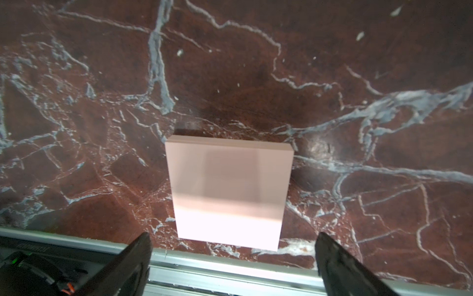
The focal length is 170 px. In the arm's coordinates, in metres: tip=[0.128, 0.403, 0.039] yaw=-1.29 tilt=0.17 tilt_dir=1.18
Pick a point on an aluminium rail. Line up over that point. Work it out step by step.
Aluminium rail: at (230, 269)
Spot straight below the gripper: (237, 213)
Offset right in the image ≈ -0.007 m
Offset up in the image ≈ -0.070 m
Image right, in the arm's axes = (cos(yaw), sin(yaw)) = (cos(-1.29), sin(-1.29)) = (0.277, -0.961)
Image up, in the arm's axes = (-sin(yaw), cos(yaw)) = (0.961, 0.277)
Move = offset right × image right + offset up × image up = -0.007 × (0.277, -0.961) + (-0.070) × (0.961, 0.277) = (-0.069, -0.013) m
Target = tip + move = (0.128, 0.403) + (-0.069, -0.013) = (0.059, 0.390) m
Distance to move = √((-0.069)² + (-0.013)²) = 0.070 m
Lined up already (within 0.02 m)? 0.070 ≥ 0.02, so no
